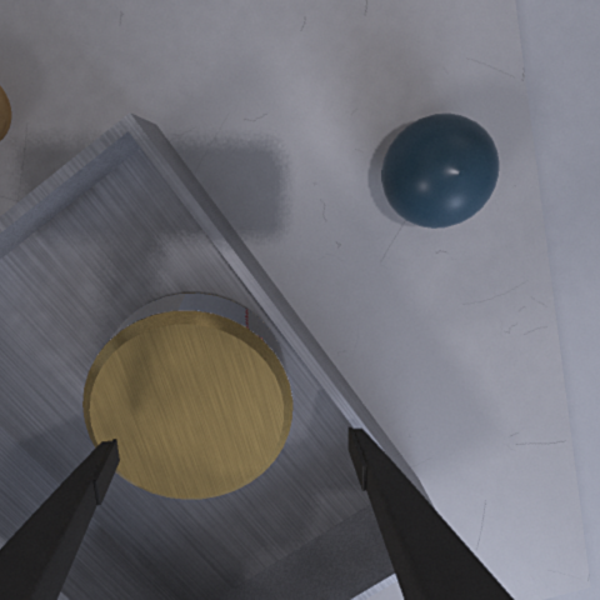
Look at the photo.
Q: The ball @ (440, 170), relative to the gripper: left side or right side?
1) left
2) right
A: 2
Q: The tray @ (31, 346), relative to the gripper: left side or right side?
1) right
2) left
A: 2
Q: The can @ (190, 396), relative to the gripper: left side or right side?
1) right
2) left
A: 2
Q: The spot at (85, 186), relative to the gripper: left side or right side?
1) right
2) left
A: 2
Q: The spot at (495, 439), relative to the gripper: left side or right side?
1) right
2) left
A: 1
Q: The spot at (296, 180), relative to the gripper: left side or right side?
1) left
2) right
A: 2
